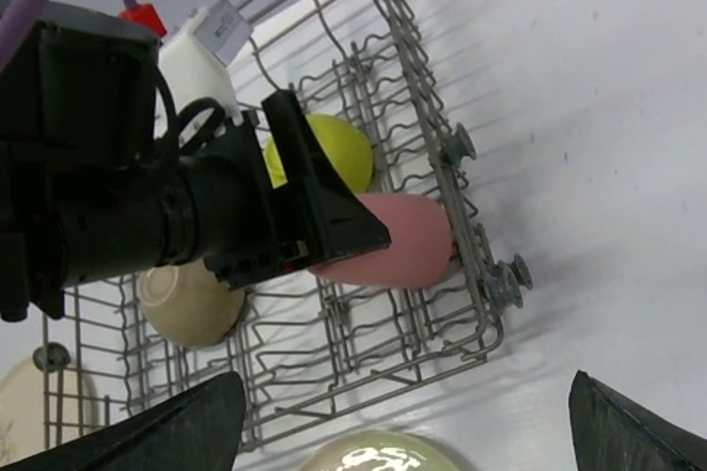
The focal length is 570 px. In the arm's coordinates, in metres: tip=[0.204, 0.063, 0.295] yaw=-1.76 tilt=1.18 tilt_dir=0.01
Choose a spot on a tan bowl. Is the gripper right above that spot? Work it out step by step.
Tan bowl: pixel (187, 304)
Going straight down, the gripper lands at: (601, 442)
Error right in the image ≈ -0.358 m
Error up in the image ≈ 0.130 m
Image right, in the arm's axes = (cos(yaw), sin(yaw)) = (cos(-1.76), sin(-1.76)) = (-0.188, -0.982)
Image up, in the arm's axes = (-sin(yaw), cos(yaw)) = (0.982, -0.188)
Move = error right × image right + error up × image up = -0.358 × (-0.188, -0.982) + 0.130 × (0.982, -0.188) = (0.195, 0.327) m
New position = tip + move = (0.204, 0.063) + (0.195, 0.327) = (0.399, 0.390) m
Length of the move = √(0.195² + 0.327²) = 0.381 m
Lined up (within 0.02 m)? 0.381 ≥ 0.02, so no
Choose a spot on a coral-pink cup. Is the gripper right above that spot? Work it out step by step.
Coral-pink cup: pixel (414, 263)
Going straight down, the gripper lands at: (601, 442)
Error right in the image ≈ -0.118 m
Error up in the image ≈ 0.133 m
Image right, in the arm's axes = (cos(yaw), sin(yaw)) = (cos(-1.76), sin(-1.76)) = (-0.188, -0.982)
Image up, in the arm's axes = (-sin(yaw), cos(yaw)) = (0.982, -0.188)
Move = error right × image right + error up × image up = -0.118 × (-0.188, -0.982) + 0.133 × (0.982, -0.188) = (0.153, 0.091) m
New position = tip + move = (0.204, 0.063) + (0.153, 0.091) = (0.357, 0.154) m
Length of the move = √(0.153² + 0.091²) = 0.178 m
Lined up (within 0.02 m)? 0.178 ≥ 0.02, so no
